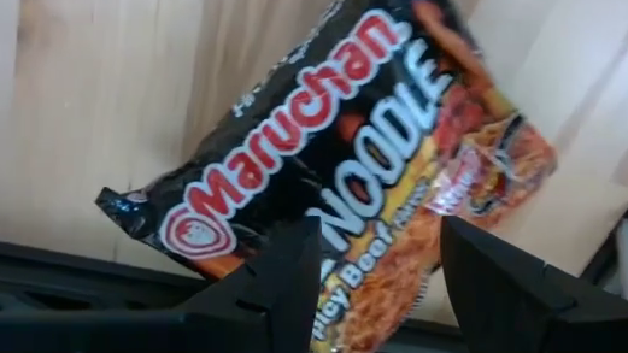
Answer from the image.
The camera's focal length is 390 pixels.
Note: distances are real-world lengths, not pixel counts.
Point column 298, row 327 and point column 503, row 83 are 138 millimetres apart.
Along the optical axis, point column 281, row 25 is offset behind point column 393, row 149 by 20 millimetres.
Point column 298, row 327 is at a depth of 78 millimetres.
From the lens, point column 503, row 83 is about 162 millimetres away.
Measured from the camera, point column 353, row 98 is 111 millimetres away.
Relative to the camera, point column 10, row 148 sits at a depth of 145 millimetres.
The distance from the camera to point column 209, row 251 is 123 millimetres.
